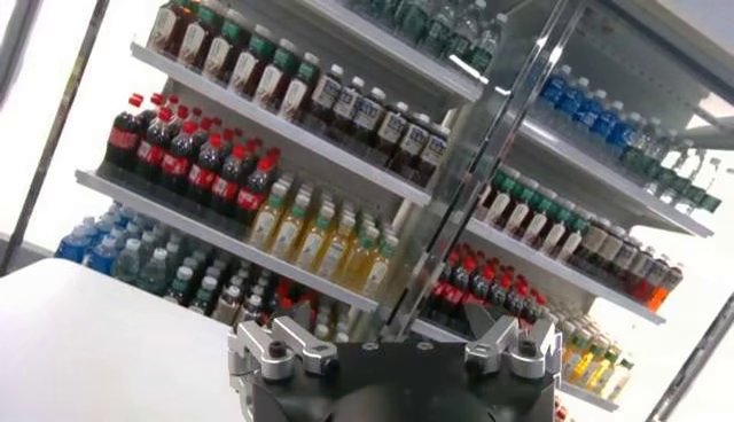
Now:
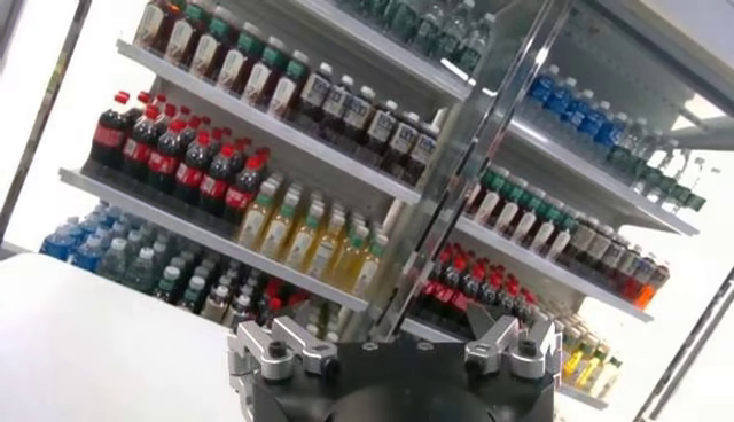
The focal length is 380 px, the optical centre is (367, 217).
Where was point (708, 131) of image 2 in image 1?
[723, 130]
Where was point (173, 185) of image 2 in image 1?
[186, 186]
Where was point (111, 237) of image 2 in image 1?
[126, 238]
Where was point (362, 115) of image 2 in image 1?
[373, 116]
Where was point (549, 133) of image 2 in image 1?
[561, 134]
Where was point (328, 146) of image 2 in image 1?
[339, 147]
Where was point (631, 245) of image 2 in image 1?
[643, 247]
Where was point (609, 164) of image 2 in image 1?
[622, 165]
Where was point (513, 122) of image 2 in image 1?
[524, 123]
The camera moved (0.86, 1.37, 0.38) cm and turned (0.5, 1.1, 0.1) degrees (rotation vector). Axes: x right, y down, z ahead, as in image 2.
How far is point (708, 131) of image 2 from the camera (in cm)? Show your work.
Same point in image 1: (723, 130)
Lens distortion: small
Without the rotation = (723, 130) rotated by (-0.5, -1.1, -0.1) degrees = (709, 134)
Shift in y = 134 - 131 = 3 px, too small to triangulate
Depth by eye ≈ 137.1 cm
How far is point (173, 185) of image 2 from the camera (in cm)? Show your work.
Same point in image 1: (186, 186)
Lens distortion: small
Without the rotation = (186, 186) rotated by (-0.5, -1.1, -0.1) degrees = (177, 189)
Shift in x = 177 - 173 = 4 px, too small to triangulate
Depth by eye ≈ 101.9 cm
